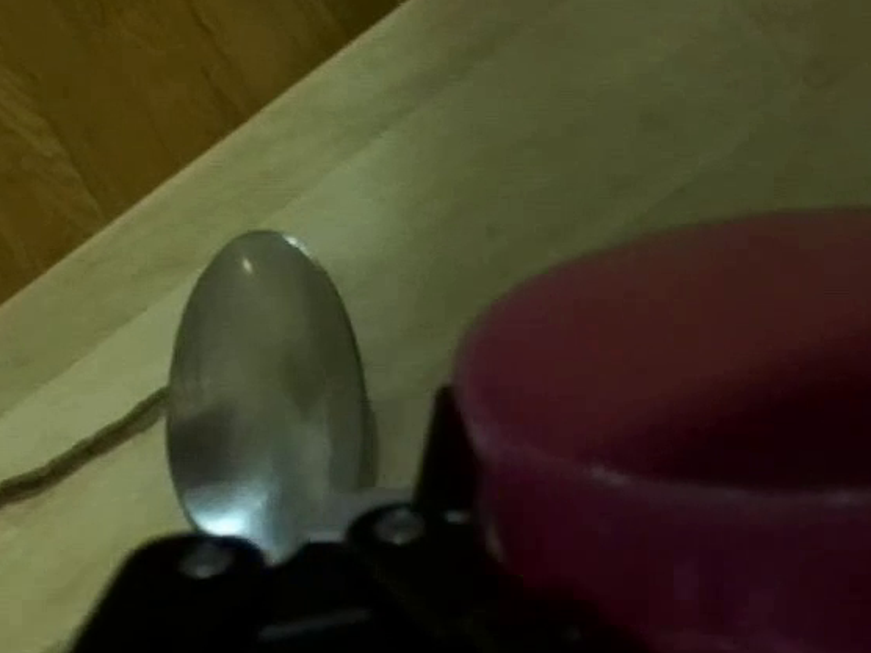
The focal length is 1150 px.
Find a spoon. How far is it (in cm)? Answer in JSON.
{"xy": [268, 407], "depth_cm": 21.2}
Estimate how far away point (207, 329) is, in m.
0.213
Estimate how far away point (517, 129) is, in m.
0.227
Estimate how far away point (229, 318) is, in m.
0.212
